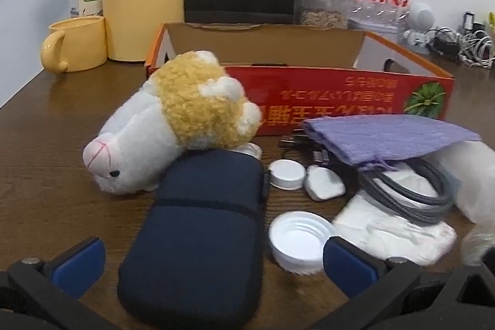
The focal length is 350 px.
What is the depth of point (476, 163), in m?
0.216
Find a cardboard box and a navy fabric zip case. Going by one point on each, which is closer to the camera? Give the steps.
Cardboard box: pixel (299, 72), depth ≈ 29.1 cm
Navy fabric zip case: pixel (192, 268), depth ≈ 16.5 cm
Comparison: 16.5 < 29.1
Answer: navy fabric zip case
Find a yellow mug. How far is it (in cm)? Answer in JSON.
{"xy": [74, 46], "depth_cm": 49.3}
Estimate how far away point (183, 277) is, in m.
0.160
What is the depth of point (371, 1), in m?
0.686
